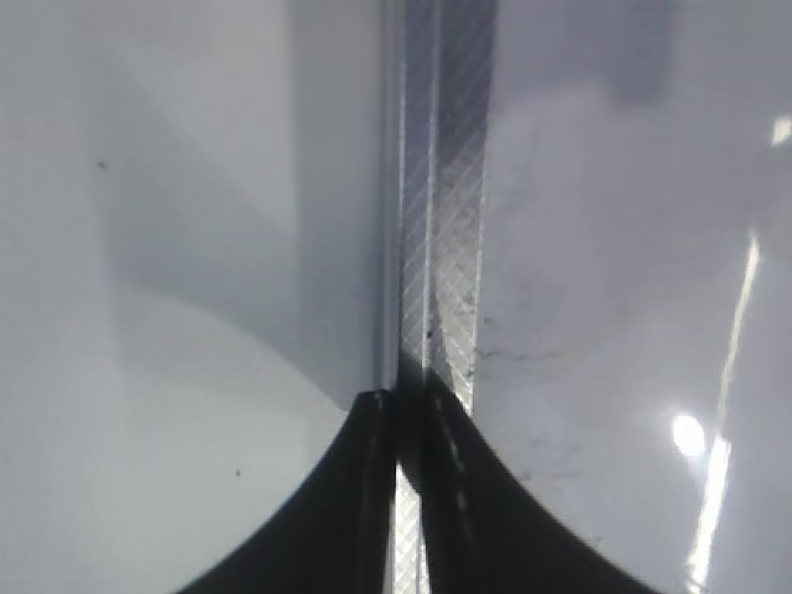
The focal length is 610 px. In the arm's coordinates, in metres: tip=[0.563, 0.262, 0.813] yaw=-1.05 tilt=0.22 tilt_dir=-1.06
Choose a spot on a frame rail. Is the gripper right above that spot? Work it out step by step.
Frame rail: pixel (446, 248)
Where the gripper would land: (395, 415)
Error right in the picture ≈ 0.011 m
Error up in the picture ≈ 0.037 m
Picture right, in the arm's axes = (cos(yaw), sin(yaw)) = (cos(-1.05), sin(-1.05)) = (0.498, -0.867)
Picture up, in the arm's axes = (-sin(yaw), cos(yaw)) = (0.867, 0.498)
Move = error right · picture right + error up · picture up = 0.011 · (0.498, -0.867) + 0.037 · (0.867, 0.498) = (0.038, 0.009) m
Goal = tip + move = (0.563, 0.262) + (0.038, 0.009) = (0.601, 0.271) m
Distance to move = √(0.038² + 0.009²) = 0.039 m
Lined up (within 0.02 m)? 0.039 ≥ 0.02, so no
